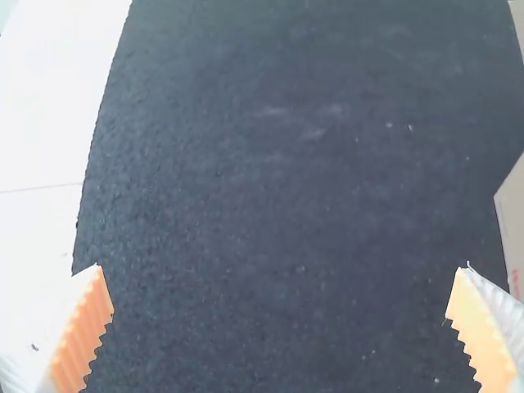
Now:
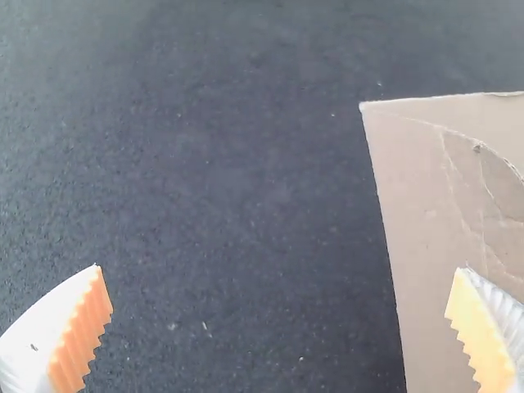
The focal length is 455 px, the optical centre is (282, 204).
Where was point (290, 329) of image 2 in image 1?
[462, 140]
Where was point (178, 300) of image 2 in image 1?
[393, 111]
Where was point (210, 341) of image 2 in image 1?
[413, 137]
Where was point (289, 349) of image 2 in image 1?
[461, 151]
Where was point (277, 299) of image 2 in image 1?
[454, 122]
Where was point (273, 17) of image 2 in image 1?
out of view
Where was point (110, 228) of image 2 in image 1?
[348, 66]
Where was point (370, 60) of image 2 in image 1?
[507, 13]
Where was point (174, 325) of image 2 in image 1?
[391, 124]
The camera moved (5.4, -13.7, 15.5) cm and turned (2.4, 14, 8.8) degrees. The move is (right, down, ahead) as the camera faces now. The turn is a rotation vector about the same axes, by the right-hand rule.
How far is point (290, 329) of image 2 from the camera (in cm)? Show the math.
Match in image 1: (462, 140)
Lens distortion: too large to triangulate
Depth ≈ 26.7 cm
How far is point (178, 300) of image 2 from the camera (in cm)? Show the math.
Match in image 1: (393, 111)
Lens distortion: too large to triangulate
Depth ≈ 26.8 cm
